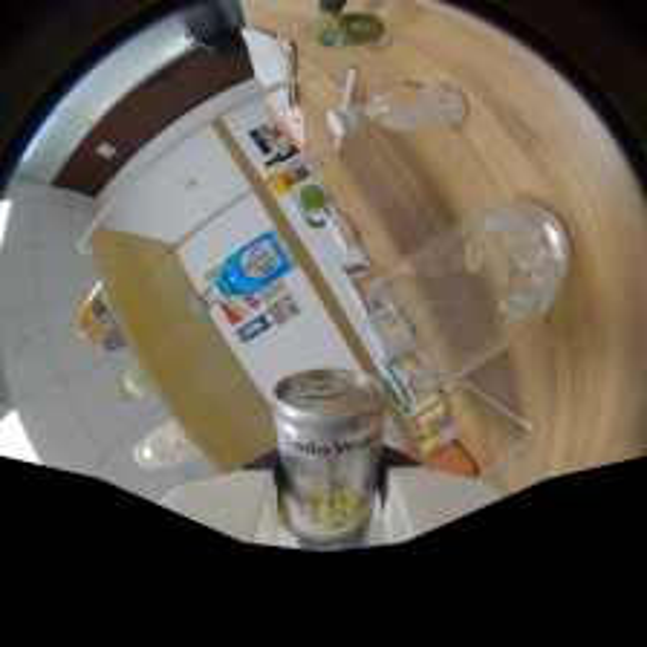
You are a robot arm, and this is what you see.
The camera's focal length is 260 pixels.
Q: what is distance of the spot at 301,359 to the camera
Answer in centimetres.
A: Approximately 209.8 cm.
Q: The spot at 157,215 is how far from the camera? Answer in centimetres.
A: It's 183.7 cm away.
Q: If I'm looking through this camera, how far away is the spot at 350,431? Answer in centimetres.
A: I'd estimate 8.7 cm.
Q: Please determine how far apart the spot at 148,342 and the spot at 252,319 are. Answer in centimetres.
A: About 187.4 cm, straight-line.
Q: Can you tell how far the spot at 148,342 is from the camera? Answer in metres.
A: I'd say 0.199 m.
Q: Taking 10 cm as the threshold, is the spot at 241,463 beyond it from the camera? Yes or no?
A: yes
